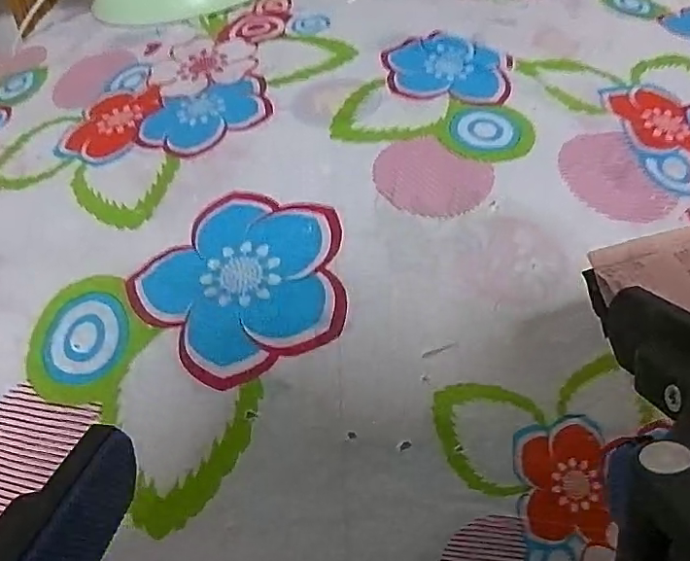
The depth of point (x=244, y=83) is 32 centimeters.
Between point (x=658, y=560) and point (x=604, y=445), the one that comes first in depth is point (x=658, y=560).
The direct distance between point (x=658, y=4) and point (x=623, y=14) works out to 5 centimeters.
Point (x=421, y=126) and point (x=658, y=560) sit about 25 centimeters from each other.
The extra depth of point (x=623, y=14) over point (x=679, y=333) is 27 centimeters.
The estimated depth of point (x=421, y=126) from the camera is 28 centimeters.
